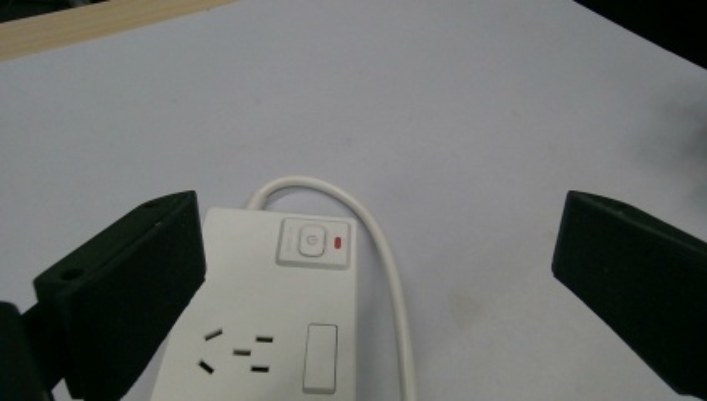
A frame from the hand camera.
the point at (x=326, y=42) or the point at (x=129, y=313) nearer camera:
The point at (x=129, y=313).
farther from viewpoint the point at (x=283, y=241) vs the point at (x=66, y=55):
The point at (x=66, y=55).
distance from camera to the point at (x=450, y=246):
23 centimetres.
